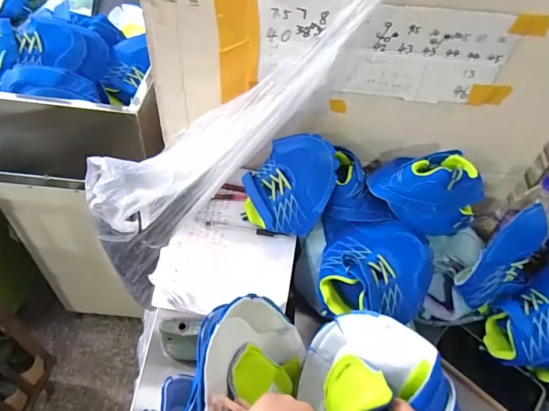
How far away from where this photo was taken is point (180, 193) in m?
0.596

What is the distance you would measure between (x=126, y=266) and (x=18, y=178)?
1.659 ft

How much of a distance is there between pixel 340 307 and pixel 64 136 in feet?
2.834

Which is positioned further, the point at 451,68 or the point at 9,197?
the point at 9,197

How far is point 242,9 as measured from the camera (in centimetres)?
52.6

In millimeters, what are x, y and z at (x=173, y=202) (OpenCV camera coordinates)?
(-153, -4, 610)

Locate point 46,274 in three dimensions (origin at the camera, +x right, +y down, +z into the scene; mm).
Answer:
(-681, 206, 1200)

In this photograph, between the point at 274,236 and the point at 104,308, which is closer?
the point at 274,236

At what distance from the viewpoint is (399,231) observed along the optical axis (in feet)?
2.023

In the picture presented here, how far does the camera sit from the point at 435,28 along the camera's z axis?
21.29 inches

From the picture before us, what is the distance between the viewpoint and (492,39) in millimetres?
552

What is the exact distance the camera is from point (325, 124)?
667 mm

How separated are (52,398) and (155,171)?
108.8cm

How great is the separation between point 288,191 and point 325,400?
0.967 ft

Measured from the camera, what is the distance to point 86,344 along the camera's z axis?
137.4 centimetres

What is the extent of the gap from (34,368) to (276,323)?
0.880 m

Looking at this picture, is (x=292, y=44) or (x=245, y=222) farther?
(x=245, y=222)

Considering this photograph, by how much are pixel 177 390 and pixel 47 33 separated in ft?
2.544

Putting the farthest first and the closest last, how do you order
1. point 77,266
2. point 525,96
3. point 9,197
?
point 77,266 > point 9,197 > point 525,96

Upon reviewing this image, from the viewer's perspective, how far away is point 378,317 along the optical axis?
0.461 m

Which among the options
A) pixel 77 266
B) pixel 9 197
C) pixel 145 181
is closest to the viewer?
pixel 145 181

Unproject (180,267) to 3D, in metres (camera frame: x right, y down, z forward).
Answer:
(-0.143, 0.093, 0.607)

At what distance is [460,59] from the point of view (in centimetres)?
57.3
